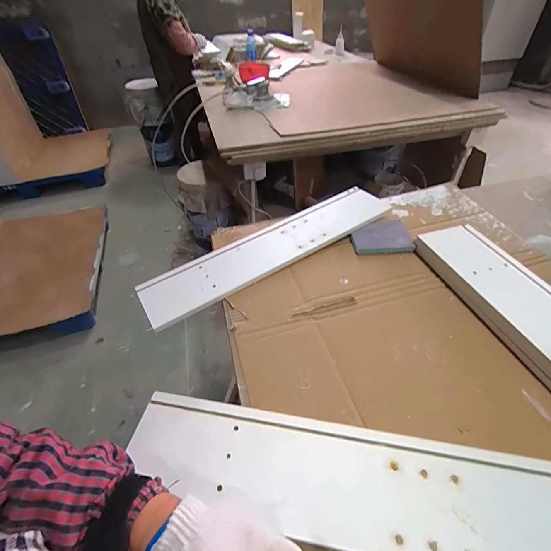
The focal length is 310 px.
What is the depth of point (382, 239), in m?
0.655
